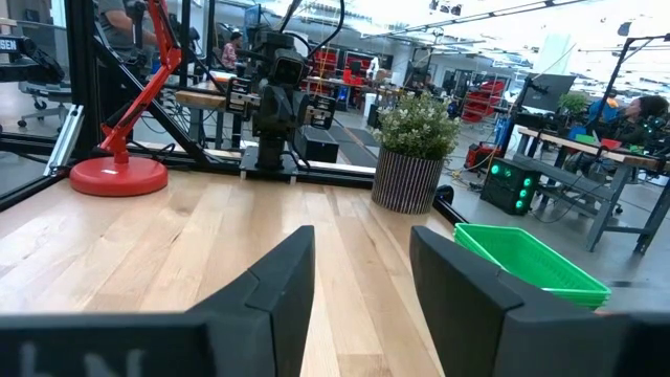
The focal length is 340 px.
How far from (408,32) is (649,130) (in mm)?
3264

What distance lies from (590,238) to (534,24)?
321.3cm

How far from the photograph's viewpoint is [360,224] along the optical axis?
23.65 inches

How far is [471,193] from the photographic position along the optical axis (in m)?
3.751

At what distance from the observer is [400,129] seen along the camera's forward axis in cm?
64.7

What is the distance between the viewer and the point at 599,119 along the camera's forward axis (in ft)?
8.679

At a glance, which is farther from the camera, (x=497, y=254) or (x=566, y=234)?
(x=566, y=234)

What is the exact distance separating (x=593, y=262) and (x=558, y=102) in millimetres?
1437

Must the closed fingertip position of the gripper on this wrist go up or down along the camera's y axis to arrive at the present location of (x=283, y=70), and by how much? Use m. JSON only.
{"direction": "up", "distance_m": 0.227}

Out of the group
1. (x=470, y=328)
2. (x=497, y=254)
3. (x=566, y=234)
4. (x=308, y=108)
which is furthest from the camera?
(x=566, y=234)

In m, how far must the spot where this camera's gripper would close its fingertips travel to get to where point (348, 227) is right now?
0.477

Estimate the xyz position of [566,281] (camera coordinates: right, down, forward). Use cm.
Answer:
(28.6, 11.3, 41.1)

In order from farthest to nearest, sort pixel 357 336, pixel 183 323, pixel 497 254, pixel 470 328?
pixel 497 254 > pixel 357 336 > pixel 470 328 > pixel 183 323

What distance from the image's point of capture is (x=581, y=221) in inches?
132.87

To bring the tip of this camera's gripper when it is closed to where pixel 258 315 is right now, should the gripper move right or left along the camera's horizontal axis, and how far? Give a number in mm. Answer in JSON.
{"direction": "left", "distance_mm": 23}

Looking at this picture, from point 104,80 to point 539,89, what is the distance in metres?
3.520

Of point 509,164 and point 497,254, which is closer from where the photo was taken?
point 497,254

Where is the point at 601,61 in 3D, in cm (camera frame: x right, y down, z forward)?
(315.3, -150.7, 395.1)

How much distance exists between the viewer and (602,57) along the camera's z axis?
3.942 meters

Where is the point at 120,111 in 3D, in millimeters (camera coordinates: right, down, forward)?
(-398, -145, 626)

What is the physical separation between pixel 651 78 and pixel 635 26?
3.156ft

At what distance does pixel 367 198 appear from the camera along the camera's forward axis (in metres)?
0.734

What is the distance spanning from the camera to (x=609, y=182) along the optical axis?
9.700 ft

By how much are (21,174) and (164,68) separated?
1.004 feet

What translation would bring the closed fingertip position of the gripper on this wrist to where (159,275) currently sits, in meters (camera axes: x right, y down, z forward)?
(-0.208, 0.079, 0.271)

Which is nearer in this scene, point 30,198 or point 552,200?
point 30,198

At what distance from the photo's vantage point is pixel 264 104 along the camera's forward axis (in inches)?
24.47
